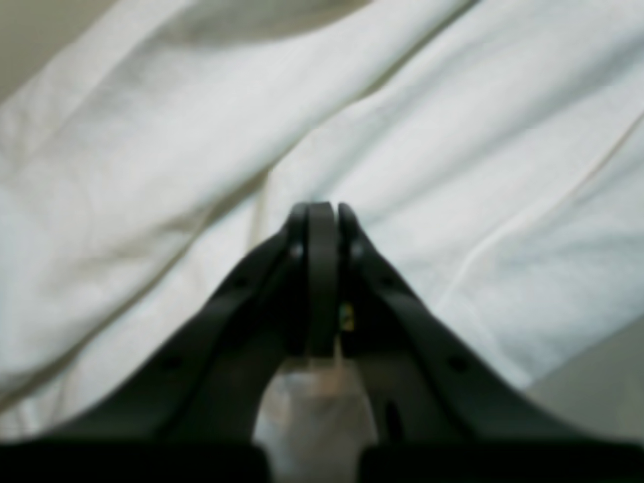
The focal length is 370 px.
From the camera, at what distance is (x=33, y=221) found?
14.1 centimetres

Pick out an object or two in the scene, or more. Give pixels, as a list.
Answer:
- T-shirt (486, 135)

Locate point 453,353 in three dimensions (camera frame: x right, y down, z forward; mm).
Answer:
(24, 21, 67)

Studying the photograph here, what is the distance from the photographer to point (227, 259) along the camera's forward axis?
0.140 metres

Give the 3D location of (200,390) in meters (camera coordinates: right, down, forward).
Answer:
(-0.020, 0.025, 0.060)

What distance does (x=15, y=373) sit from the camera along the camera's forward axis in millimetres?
131

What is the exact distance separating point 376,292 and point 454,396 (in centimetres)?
3.1

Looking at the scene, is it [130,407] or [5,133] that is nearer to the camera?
[130,407]

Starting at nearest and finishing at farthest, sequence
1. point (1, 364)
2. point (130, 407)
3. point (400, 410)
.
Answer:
point (130, 407)
point (400, 410)
point (1, 364)

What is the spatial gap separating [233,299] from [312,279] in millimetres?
23

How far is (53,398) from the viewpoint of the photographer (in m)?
0.137

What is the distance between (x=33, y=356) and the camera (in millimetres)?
132

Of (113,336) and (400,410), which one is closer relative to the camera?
(400,410)

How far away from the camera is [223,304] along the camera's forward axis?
0.079 meters

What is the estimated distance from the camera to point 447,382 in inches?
2.38

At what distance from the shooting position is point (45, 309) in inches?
5.28

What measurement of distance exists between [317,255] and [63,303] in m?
0.105

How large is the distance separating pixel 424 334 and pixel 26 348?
0.472ft
